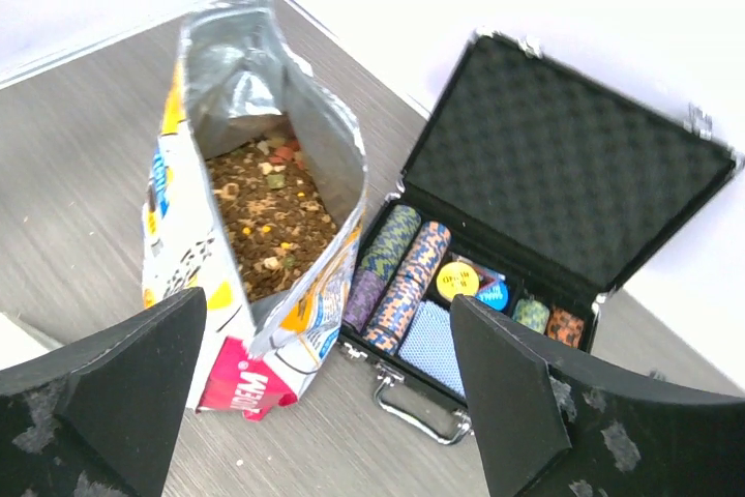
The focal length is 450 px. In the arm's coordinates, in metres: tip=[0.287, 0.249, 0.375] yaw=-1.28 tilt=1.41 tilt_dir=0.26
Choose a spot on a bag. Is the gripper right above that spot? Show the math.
Bag: pixel (251, 212)
Spot straight below the gripper: (274, 440)
Gap right in the image ≈ -0.039 m
Gap up in the image ≈ 0.170 m
Image right, in the arm's axes = (cos(yaw), sin(yaw)) = (cos(-1.28), sin(-1.28)) = (0.287, -0.958)
Image up, in the arm's axes = (-sin(yaw), cos(yaw)) = (0.958, 0.287)
Move = gap right × image right + gap up × image up = -0.039 × (0.287, -0.958) + 0.170 × (0.958, 0.287) = (0.152, 0.086) m
Target = tip + move = (0.287, 0.249) + (0.152, 0.086) = (0.439, 0.335) m
Distance to move = √(0.152² + 0.086²) = 0.175 m
Lined up (within 0.02 m)? 0.175 ≥ 0.02, so no
